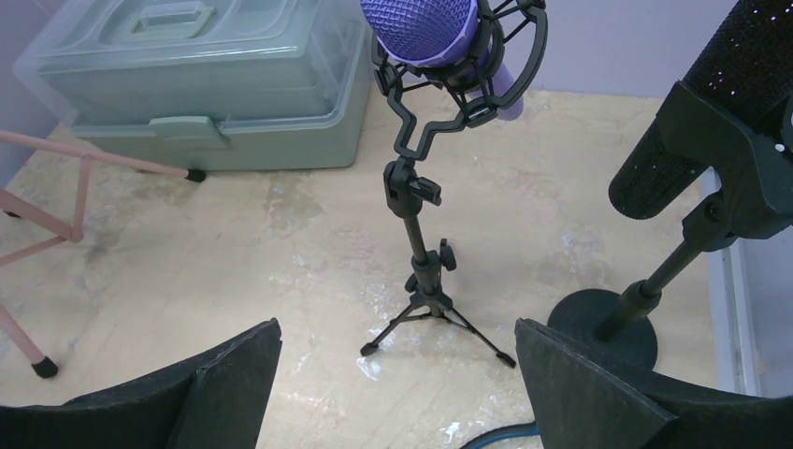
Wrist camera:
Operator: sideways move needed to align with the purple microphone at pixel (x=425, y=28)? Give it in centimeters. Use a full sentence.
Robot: The horizontal offset in the image from the tool tip to the purple microphone at pixel (x=425, y=28) is 1.3 cm right.
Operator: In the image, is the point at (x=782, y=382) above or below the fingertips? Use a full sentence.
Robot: The point at (x=782, y=382) appears below the fingertips in the image.
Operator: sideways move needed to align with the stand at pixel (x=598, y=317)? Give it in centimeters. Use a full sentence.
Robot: The horizontal offset in the image from the tool tip to the stand at pixel (x=598, y=317) is 21.5 cm right.
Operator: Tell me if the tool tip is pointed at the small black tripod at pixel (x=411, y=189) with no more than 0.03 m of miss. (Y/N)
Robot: Y
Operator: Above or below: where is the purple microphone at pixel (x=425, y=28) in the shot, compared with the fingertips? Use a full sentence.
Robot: The purple microphone at pixel (x=425, y=28) appears above the fingertips in the shot.
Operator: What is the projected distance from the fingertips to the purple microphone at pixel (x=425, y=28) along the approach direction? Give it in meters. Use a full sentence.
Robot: The approach-axis offset between the TCP and the purple microphone at pixel (x=425, y=28) is 0.108 m.
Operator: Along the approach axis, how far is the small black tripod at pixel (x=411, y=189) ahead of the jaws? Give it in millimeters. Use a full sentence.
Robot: Along where the gripper points, the separation between its tips and the small black tripod at pixel (x=411, y=189) is 106 mm.
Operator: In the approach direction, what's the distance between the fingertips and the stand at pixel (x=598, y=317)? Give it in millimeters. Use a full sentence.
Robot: In the gripper's forward direction, the gap from the tips to the stand at pixel (x=598, y=317) measures 172 mm.
